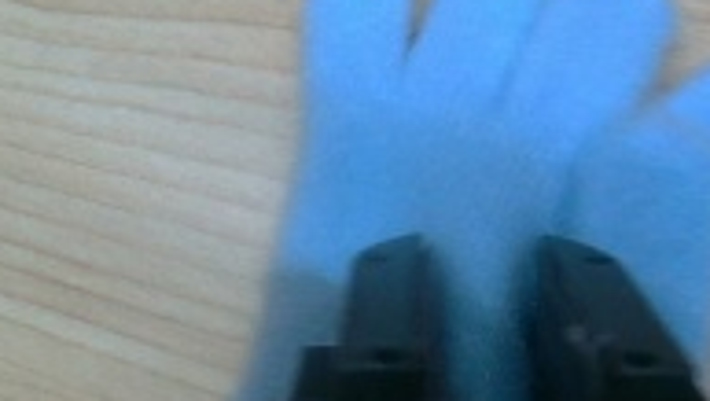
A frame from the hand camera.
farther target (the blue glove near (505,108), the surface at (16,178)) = surface at (16,178)
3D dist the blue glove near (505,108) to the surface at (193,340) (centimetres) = 5.7
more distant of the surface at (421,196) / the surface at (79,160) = surface at (79,160)
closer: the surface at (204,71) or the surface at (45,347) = surface at (45,347)
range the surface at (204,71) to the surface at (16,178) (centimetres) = 3.7
